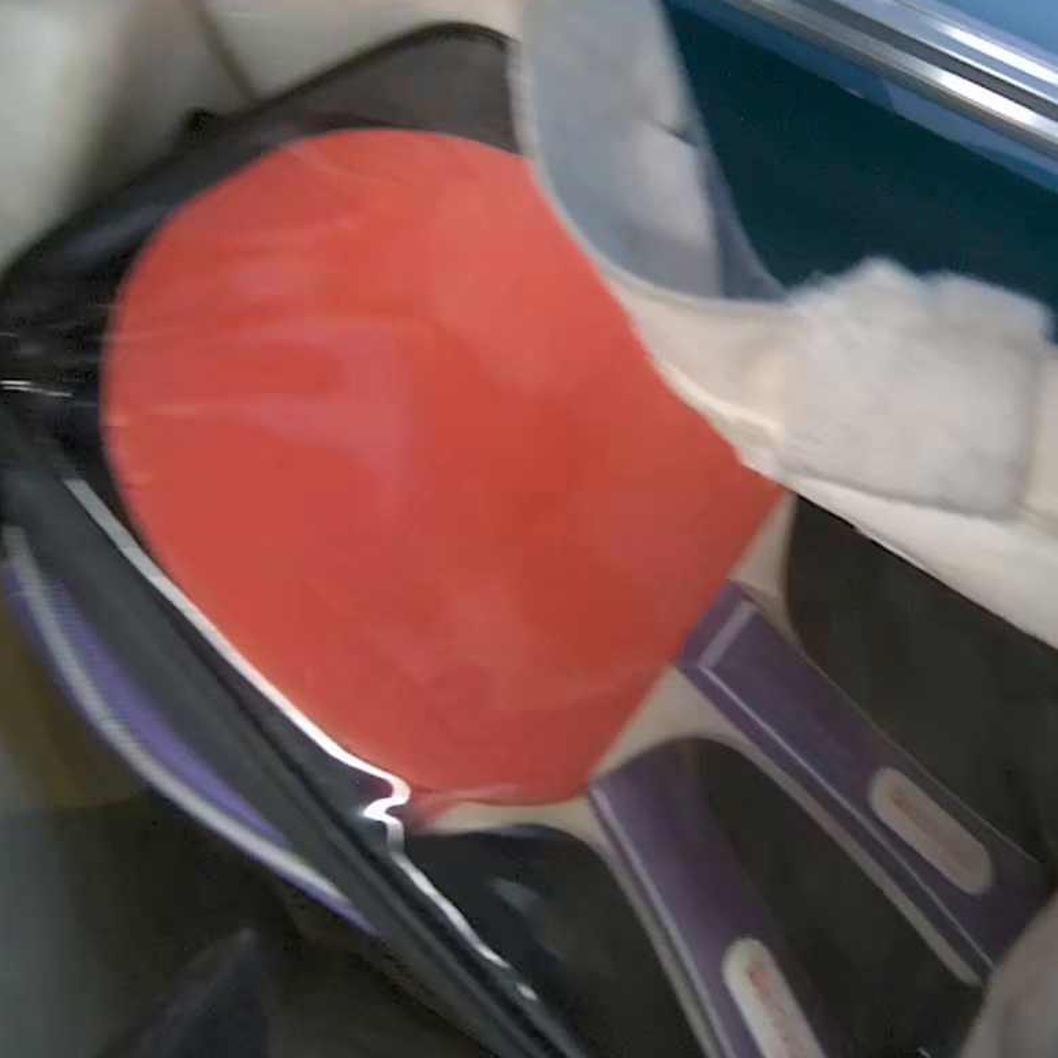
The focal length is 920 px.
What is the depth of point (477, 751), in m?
0.196
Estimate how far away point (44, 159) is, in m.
0.207
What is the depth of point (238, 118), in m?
0.233
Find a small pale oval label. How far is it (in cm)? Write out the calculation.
Pixel: (933, 833)
Opposite edges: (872, 778), (990, 884)
Apparent span = √((990 − 872)² + (884 − 778)²) = 159 px
Physical span ≈ 3.5 cm
Distance from the camera = focal length × physical span ÷ apparent span = 920 × 3.5 ÷ 159 = 20.3 cm
